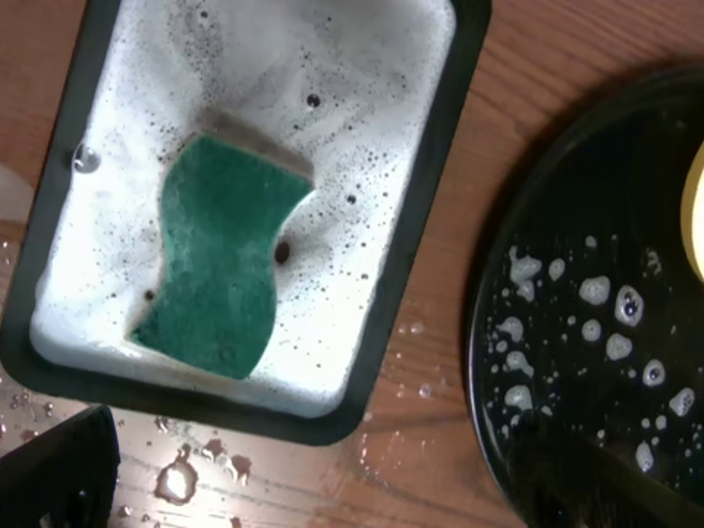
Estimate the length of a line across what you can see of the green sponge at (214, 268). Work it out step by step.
True span ≈ 13.3 cm
Opposite edges: (188, 363), (254, 127)
Span in the image = √((254 − 188)² + (363 − 127)²) = 245 px
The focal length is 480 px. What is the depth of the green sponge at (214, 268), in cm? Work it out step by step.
Distance from the camera = focal length × true span / span in the image = 480 × 13.3 / 245 = 26.1 cm
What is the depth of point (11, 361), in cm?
23.2
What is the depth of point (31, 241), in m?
0.235
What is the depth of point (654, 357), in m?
0.346
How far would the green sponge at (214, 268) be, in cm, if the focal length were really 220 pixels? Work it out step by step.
Distance from the camera = focal length × true span / span in the image = 220 × 13.3 / 245 = 11.9 cm
